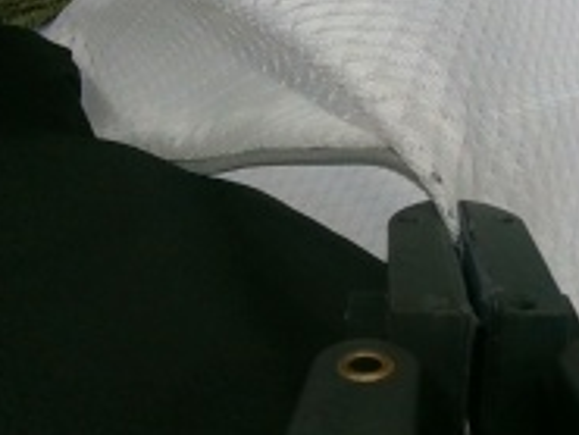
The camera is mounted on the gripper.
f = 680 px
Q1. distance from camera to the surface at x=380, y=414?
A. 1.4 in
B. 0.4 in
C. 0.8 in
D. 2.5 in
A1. D. 2.5 in

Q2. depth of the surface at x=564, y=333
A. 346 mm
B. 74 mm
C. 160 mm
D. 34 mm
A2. B. 74 mm

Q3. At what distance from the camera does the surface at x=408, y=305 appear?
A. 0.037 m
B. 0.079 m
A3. B. 0.079 m

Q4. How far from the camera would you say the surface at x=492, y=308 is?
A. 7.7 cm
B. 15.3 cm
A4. A. 7.7 cm

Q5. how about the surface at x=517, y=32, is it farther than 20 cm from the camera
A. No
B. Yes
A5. B. Yes

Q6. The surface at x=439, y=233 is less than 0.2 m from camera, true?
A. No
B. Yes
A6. B. Yes

